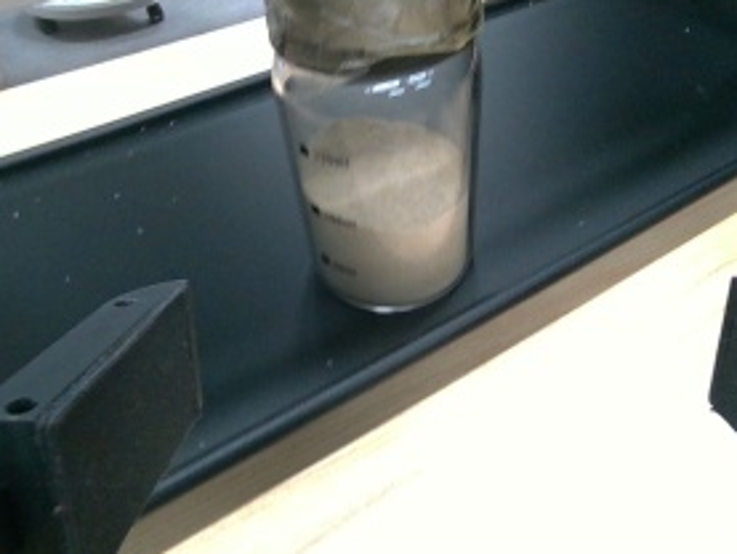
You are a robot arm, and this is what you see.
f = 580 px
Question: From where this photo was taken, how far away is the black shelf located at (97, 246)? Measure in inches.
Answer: 9

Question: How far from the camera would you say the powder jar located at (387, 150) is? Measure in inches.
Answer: 6

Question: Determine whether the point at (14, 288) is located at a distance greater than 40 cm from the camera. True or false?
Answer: false

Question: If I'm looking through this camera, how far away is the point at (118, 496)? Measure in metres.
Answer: 0.07

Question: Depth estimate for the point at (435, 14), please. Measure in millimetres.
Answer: 128

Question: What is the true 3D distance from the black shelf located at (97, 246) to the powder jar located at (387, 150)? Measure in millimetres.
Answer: 140

